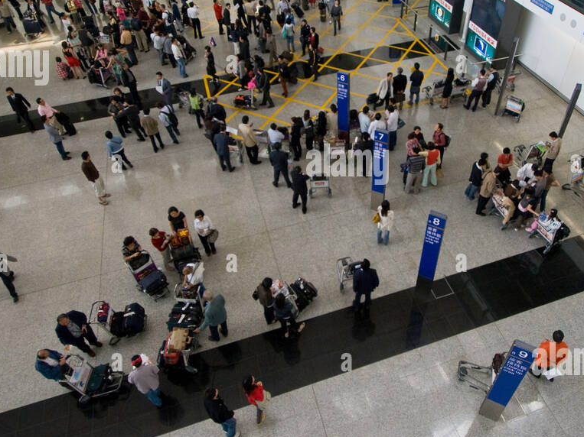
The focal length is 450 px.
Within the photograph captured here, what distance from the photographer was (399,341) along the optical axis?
784 centimetres

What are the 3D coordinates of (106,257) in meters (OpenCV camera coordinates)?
(-3.78, 0.78, 9.90)

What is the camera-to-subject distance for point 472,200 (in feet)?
32.9

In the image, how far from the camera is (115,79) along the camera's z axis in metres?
14.8

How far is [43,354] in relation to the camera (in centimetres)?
711

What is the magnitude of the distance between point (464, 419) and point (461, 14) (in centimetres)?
1350

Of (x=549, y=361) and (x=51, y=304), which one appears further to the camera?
(x=51, y=304)

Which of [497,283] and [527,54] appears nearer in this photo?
[497,283]

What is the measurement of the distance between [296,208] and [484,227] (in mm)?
4251

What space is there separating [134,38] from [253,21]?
415 centimetres

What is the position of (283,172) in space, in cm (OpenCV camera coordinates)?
(-14, -110, 1057)

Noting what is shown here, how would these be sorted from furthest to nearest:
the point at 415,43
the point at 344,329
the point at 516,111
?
the point at 415,43 > the point at 516,111 > the point at 344,329

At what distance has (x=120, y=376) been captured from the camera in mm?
7832

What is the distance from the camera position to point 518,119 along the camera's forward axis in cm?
1192

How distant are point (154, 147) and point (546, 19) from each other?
10.5m

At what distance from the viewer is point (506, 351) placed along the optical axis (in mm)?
7430

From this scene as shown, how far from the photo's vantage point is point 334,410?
7.15 meters

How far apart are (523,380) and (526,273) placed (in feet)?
7.44

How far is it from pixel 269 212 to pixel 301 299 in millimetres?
2757

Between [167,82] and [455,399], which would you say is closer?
[455,399]

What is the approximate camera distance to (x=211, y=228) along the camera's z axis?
9367 mm

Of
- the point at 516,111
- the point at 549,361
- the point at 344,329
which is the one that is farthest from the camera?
the point at 516,111

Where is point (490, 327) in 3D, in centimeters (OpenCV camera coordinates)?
(361, 197, 778)
